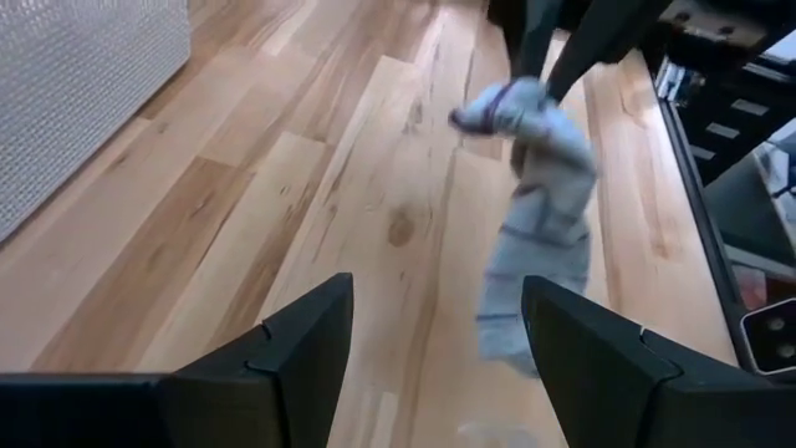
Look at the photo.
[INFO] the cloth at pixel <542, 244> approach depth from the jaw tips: 6cm
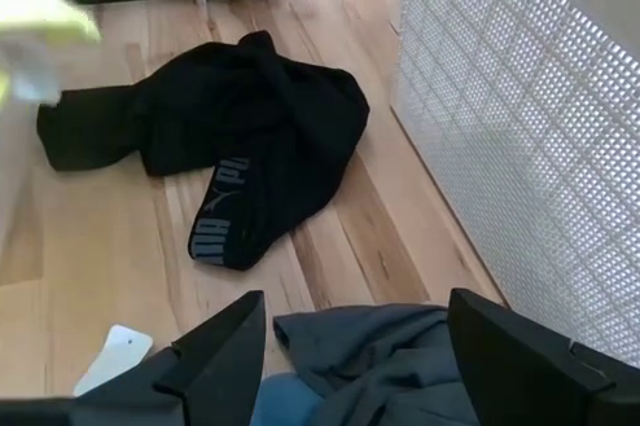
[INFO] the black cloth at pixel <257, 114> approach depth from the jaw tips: 28cm
